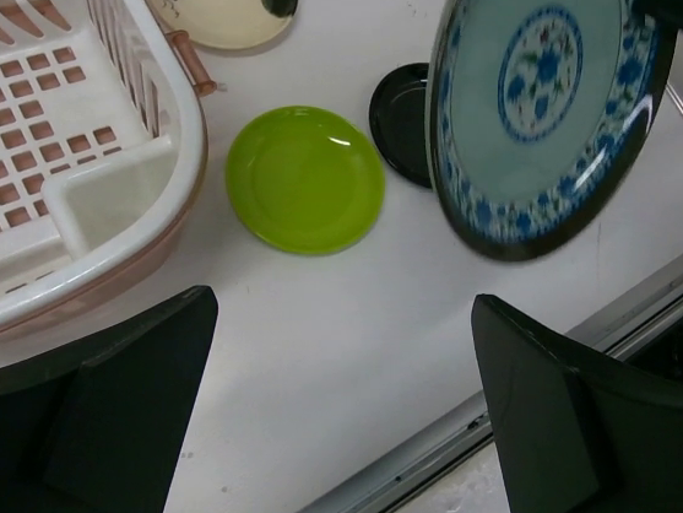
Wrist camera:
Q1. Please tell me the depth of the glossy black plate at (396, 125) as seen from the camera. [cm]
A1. 50.2 cm

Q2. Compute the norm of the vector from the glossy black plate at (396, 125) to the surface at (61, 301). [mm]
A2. 358 mm

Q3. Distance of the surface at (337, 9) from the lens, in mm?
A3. 532 mm

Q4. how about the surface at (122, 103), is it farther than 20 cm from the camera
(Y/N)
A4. Y

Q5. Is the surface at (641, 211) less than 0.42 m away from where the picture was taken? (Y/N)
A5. N

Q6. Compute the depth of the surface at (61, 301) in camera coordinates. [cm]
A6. 25.4 cm

